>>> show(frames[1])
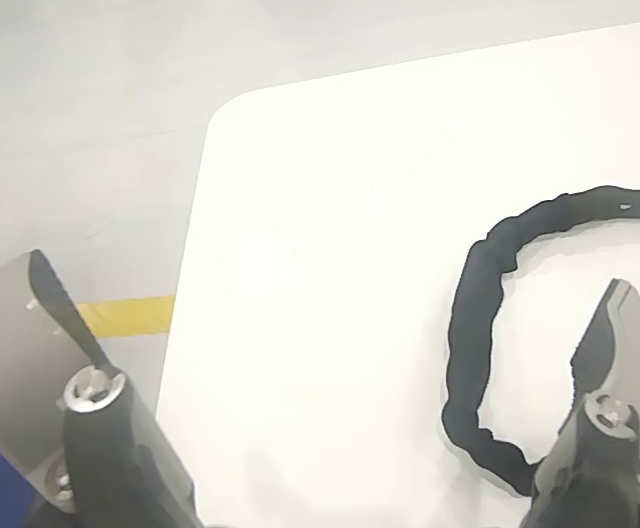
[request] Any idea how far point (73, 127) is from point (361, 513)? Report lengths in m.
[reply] 1.79 m
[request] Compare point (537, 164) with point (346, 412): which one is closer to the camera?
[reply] point (346, 412)
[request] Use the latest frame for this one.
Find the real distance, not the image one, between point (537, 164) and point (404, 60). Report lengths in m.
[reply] 1.27 m
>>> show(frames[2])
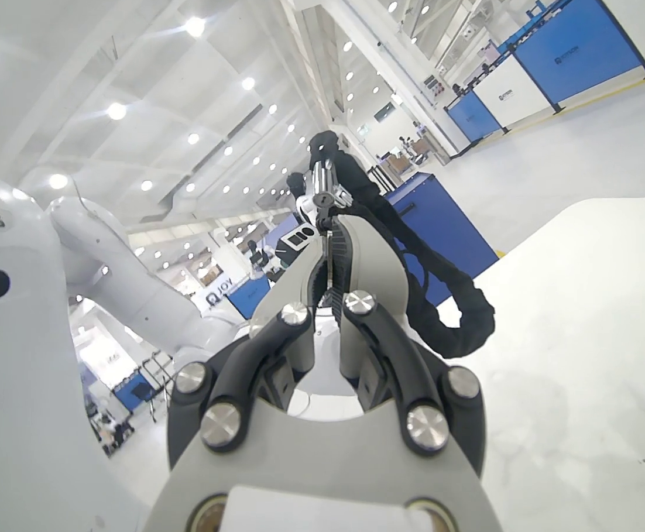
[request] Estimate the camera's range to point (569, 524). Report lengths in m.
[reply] 0.24 m
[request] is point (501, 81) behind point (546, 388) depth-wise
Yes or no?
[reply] yes
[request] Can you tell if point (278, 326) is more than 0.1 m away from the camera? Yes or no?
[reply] no
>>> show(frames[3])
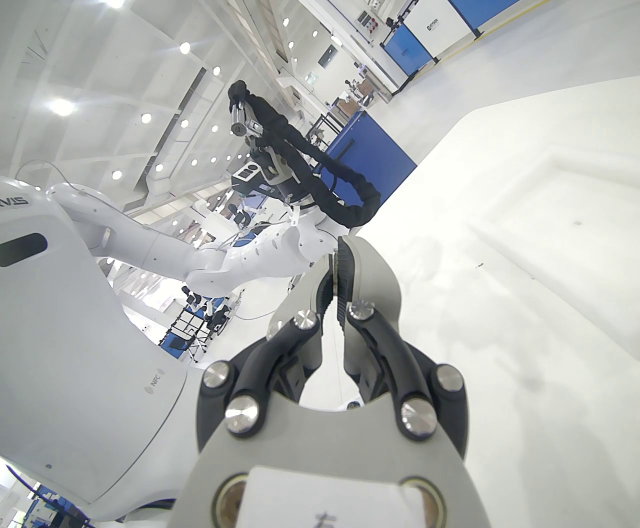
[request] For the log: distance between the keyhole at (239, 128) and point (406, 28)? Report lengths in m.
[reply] 5.56 m
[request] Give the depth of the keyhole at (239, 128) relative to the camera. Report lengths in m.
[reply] 0.30 m
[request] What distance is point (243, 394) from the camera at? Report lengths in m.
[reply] 0.07 m
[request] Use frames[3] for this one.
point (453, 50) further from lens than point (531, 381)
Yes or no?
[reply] yes
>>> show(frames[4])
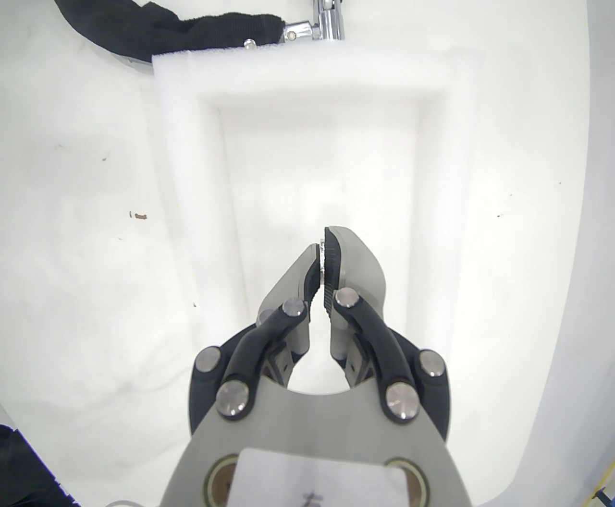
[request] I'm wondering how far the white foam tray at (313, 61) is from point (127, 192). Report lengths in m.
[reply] 0.14 m
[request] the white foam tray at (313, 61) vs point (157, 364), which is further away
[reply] point (157, 364)
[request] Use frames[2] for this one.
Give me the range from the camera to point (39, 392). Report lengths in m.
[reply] 0.23 m
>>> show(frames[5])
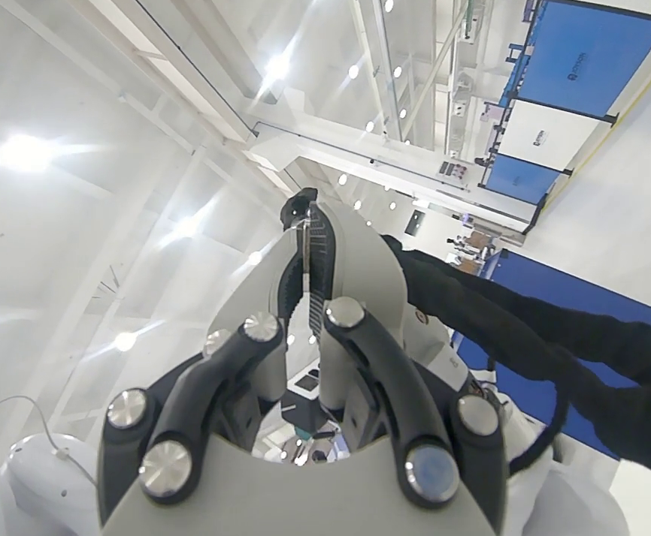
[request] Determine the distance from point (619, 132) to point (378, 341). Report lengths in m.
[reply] 4.61 m
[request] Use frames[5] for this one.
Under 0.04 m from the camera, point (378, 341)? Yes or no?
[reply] no
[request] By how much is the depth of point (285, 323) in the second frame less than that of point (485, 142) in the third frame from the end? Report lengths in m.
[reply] 0.44 m
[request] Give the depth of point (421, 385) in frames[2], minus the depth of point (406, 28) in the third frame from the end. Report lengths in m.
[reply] -3.96 m
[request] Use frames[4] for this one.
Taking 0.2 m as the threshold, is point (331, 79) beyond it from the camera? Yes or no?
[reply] no
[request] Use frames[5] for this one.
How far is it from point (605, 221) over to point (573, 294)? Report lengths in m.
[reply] 2.50 m
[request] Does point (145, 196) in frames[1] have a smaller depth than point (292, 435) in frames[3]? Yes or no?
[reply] no
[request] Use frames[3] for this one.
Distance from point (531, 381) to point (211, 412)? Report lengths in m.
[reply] 0.28 m
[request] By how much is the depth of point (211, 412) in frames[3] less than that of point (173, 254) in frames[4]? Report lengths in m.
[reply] 0.10 m
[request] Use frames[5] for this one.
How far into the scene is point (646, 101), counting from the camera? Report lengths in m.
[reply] 3.01 m
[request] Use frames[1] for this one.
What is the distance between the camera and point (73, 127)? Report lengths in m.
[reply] 1.71 m
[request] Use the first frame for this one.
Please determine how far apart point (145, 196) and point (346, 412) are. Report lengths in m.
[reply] 1.29 m
